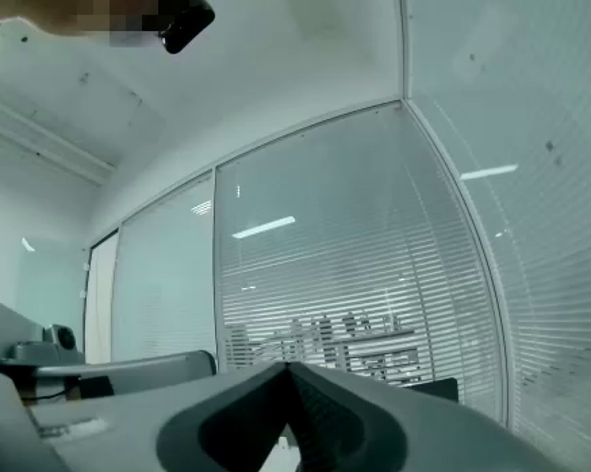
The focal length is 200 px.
**How far apart, point to point, are the point at (413,355) and the point at (414,233) (cm)? Answer in a sentence.**
A string stretched from the point at (413,355) to the point at (414,233) would measure 45.4 cm.

**Length of the straight line joining the point at (260,250) and the point at (99,248) (cm)? Answer in a sentence.**
A straight line from the point at (260,250) to the point at (99,248) would be 188.0 cm long.

**Let me know the depth of the point at (413,355). (in cm) Answer in a sentence.**
From the viewpoint of this photo, the point at (413,355) is 58.9 cm away.

**Which is the more distant of the point at (99,248) and the point at (414,233)? Answer in a sentence.**
In this photo, of the point at (99,248) and the point at (414,233), the more distant one is the point at (99,248).

**Find the distance between the point at (364,244) and the camera. (in cm) Answer in a sentence.**
Along the camera's viewing axis, the point at (364,244) is 77.6 cm out.

